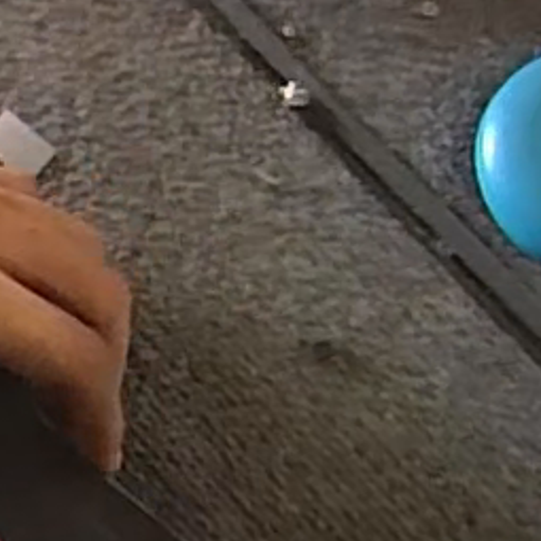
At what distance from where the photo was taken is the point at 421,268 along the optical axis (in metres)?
0.427

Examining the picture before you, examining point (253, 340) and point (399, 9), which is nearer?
point (253, 340)

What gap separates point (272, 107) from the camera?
44.2 centimetres

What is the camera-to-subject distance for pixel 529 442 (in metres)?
0.412

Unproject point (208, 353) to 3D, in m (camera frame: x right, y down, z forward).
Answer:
(-0.021, 0.028, 0.413)

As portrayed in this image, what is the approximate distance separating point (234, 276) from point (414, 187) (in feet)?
0.236

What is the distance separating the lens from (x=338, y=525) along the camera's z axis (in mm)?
398

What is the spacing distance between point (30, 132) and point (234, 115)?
7.4 cm

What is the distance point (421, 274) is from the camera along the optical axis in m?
0.427

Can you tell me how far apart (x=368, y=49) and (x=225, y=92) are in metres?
0.054

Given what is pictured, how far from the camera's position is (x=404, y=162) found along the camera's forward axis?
17.24 inches

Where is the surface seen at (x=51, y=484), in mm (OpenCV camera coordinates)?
(-69, 68, 373)

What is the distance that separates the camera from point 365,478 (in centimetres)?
40.4

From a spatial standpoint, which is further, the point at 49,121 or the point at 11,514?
the point at 49,121

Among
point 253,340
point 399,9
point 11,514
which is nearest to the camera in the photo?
point 11,514

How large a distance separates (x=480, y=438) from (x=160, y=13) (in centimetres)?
19.3

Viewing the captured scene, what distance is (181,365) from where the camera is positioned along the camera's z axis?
0.411 meters

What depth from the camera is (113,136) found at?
434 mm

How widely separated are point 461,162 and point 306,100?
60 mm

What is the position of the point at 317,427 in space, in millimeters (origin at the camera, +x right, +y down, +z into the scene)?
(16, 53, 409)

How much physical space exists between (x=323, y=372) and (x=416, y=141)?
0.298 feet

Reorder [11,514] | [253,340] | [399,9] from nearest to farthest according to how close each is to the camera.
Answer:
[11,514], [253,340], [399,9]
